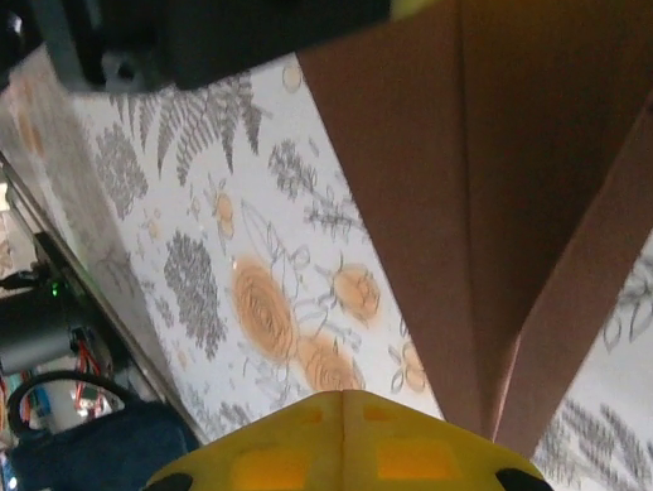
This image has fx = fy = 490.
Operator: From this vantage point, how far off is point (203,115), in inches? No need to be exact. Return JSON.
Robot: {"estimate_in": 7}
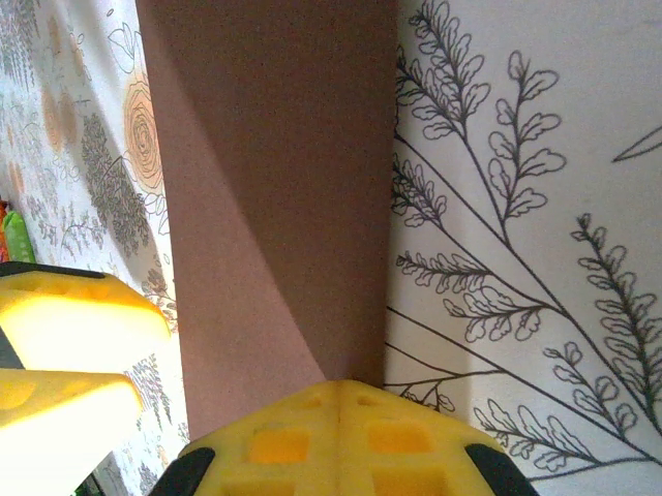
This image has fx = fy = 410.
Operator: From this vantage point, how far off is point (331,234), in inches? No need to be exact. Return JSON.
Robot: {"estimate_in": 3}
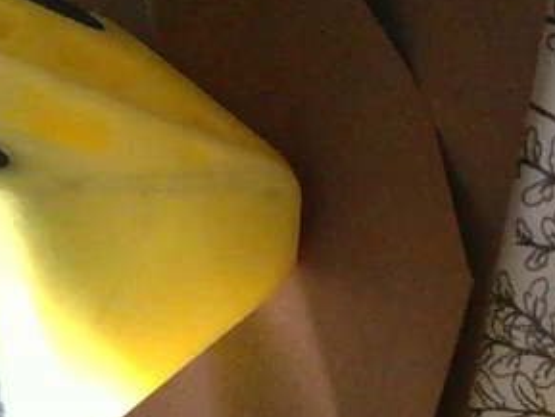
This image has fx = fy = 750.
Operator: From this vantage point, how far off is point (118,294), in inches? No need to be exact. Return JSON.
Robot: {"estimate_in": 3}
